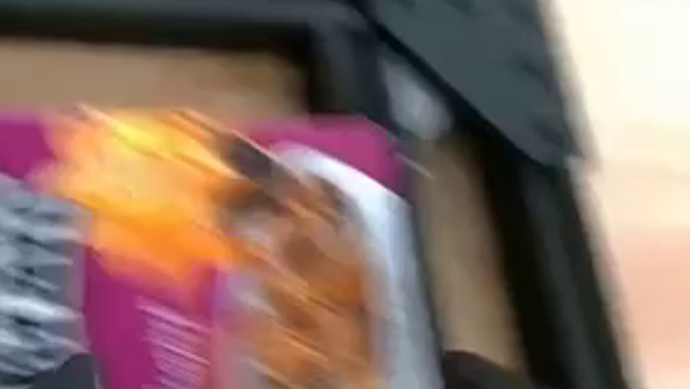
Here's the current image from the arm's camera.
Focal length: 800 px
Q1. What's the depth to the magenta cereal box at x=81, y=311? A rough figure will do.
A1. Its depth is about 5 in.

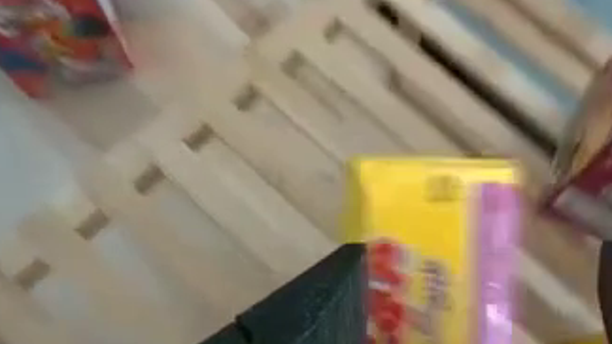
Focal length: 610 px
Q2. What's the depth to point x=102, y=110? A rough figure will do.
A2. Its depth is about 19 in.

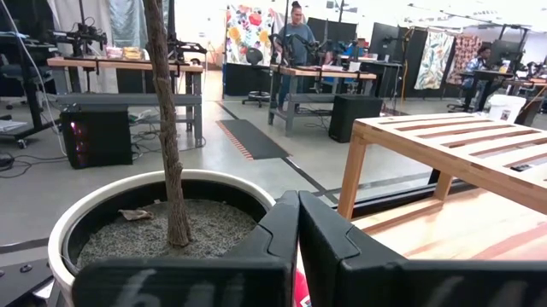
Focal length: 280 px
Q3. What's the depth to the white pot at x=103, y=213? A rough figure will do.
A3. Its depth is about 11 in.

